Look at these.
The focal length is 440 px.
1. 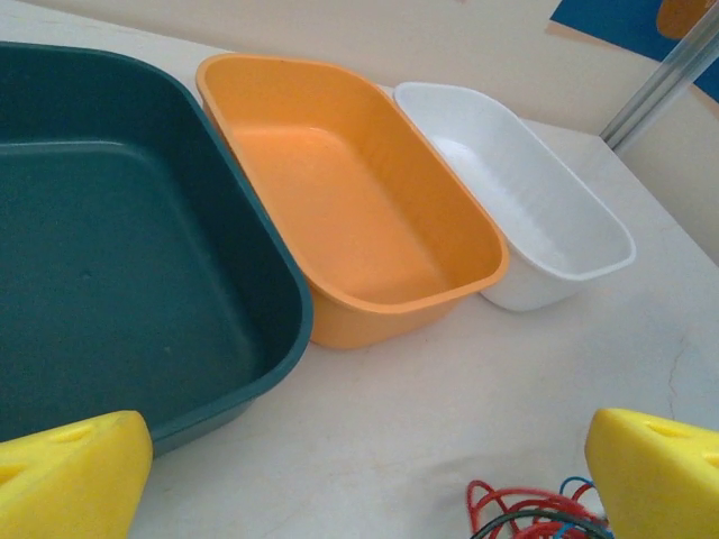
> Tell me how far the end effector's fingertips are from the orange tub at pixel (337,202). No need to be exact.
Around 287 millimeters.
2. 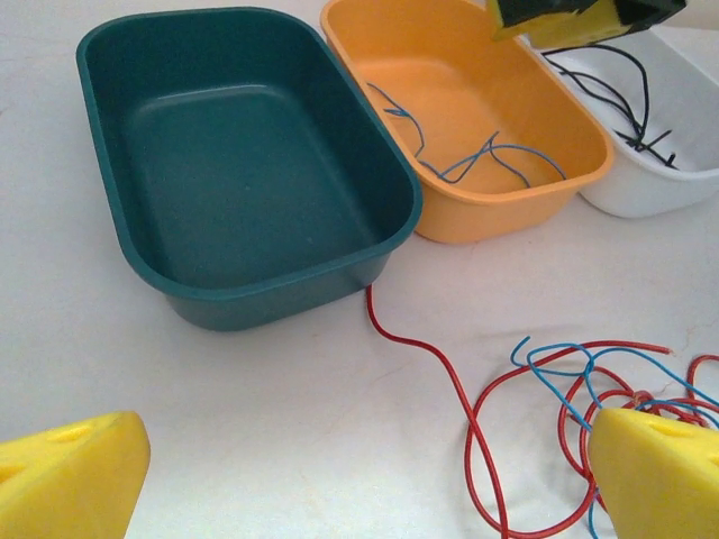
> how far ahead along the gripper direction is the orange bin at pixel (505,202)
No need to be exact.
Around 188 millimeters.
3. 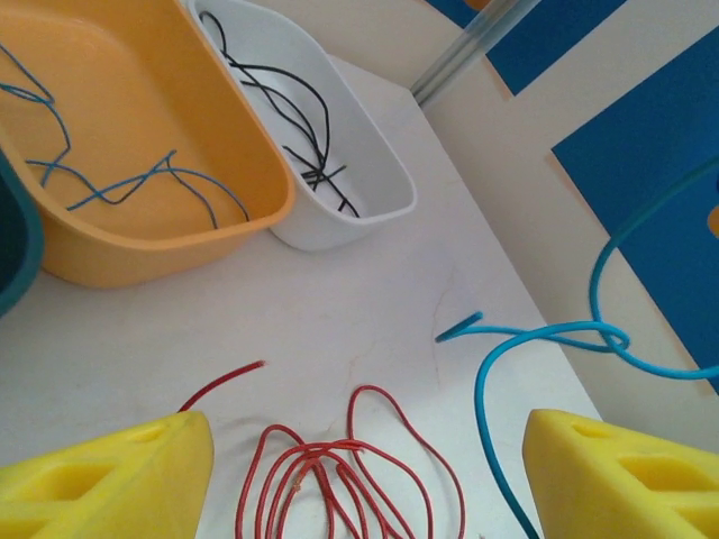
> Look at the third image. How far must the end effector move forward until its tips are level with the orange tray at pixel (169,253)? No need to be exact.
Around 131 millimeters.
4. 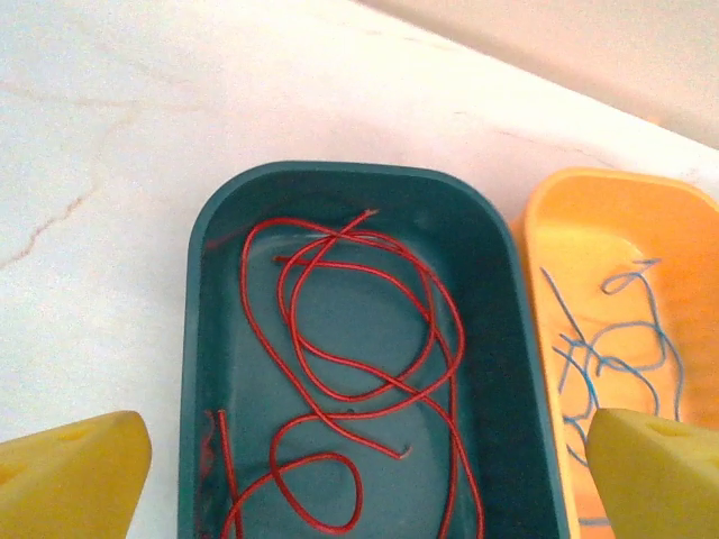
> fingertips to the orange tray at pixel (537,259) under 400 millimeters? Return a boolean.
True
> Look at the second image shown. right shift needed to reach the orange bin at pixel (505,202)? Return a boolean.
True
